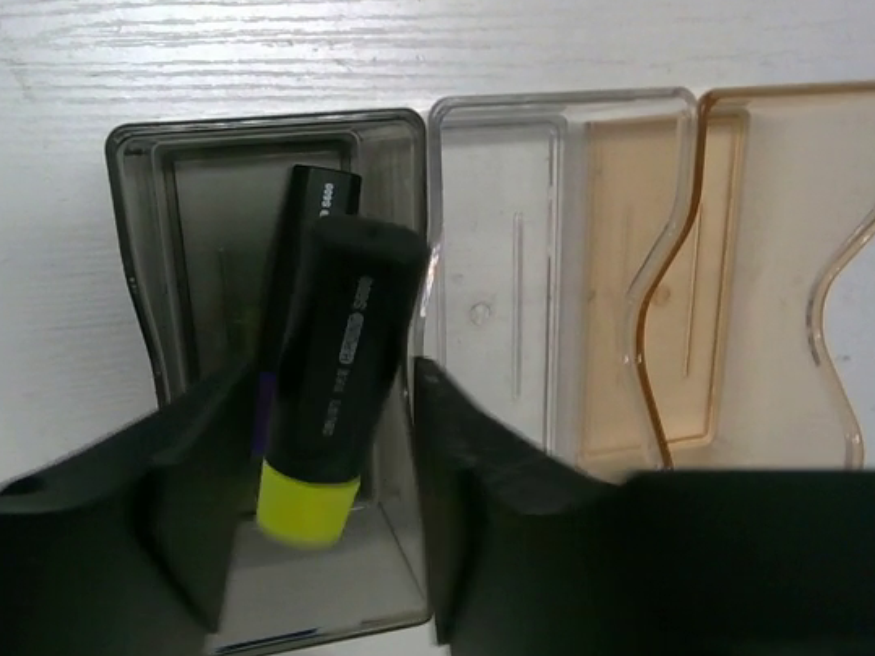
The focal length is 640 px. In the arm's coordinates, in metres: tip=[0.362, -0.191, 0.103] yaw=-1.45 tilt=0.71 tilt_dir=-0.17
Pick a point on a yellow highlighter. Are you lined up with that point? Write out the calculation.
Yellow highlighter: pixel (364, 265)
Spot straight below the gripper: (331, 371)
Error right in the image ≈ 0.002 m
Error up in the image ≈ 0.027 m
Image right, in the arm's axes = (cos(yaw), sin(yaw)) = (cos(-1.45), sin(-1.45)) = (0.121, -0.993)
Image up, in the arm's axes = (-sin(yaw), cos(yaw)) = (0.993, 0.121)
Move = error right × image right + error up × image up = 0.002 × (0.121, -0.993) + 0.027 × (0.993, 0.121) = (0.027, 0.001) m
Target = tip + move = (0.362, -0.191) + (0.027, 0.001) = (0.389, -0.190) m
Distance to move = √(0.027² + 0.001²) = 0.027 m
Lined up (within 0.02 m)? 0.027 ≥ 0.02, so no
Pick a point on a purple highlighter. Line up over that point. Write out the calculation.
Purple highlighter: pixel (318, 192)
Spot straight below the gripper: (331, 371)
Error right in the image ≈ 0.011 m (as if seen from straight overhead; perspective puts the point's pixel left of the landing spot)
Error up in the image ≈ 0.038 m
Image right, in the arm's axes = (cos(yaw), sin(yaw)) = (cos(-1.45), sin(-1.45)) = (0.121, -0.993)
Image up, in the arm's axes = (-sin(yaw), cos(yaw)) = (0.993, 0.121)
Move = error right × image right + error up × image up = 0.011 × (0.121, -0.993) + 0.038 × (0.993, 0.121) = (0.039, -0.006) m
Target = tip + move = (0.362, -0.191) + (0.039, -0.006) = (0.401, -0.197) m
Distance to move = √(0.039² + (-0.006)²) = 0.039 m
Lined up already (within 0.02 m)? 0.039 ≥ 0.02, so no
